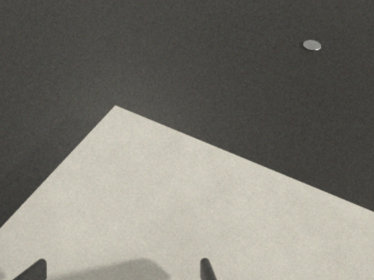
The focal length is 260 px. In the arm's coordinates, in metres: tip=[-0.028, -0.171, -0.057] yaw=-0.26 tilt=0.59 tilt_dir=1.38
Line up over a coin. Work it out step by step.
Coin: at (312, 45)
Spot straight below the gripper: (128, 273)
Error right in the image ≈ 0.175 m
Error up in the image ≈ 0.232 m
Image right, in the arm's axes = (cos(yaw), sin(yaw)) = (cos(-0.26), sin(-0.26)) = (0.966, -0.257)
Image up, in the arm's axes = (-sin(yaw), cos(yaw)) = (0.257, 0.966)
Move = error right * image right + error up * image up = 0.175 * (0.966, -0.257) + 0.232 * (0.257, 0.966) = (0.229, 0.179) m
Target = tip + move = (-0.028, -0.171) + (0.229, 0.179) = (0.201, 0.008) m
Length of the move = sqrt(0.229^2 + 0.179^2) = 0.291 m
Lined up already (within 0.02 m)? 0.291 >= 0.02, so no
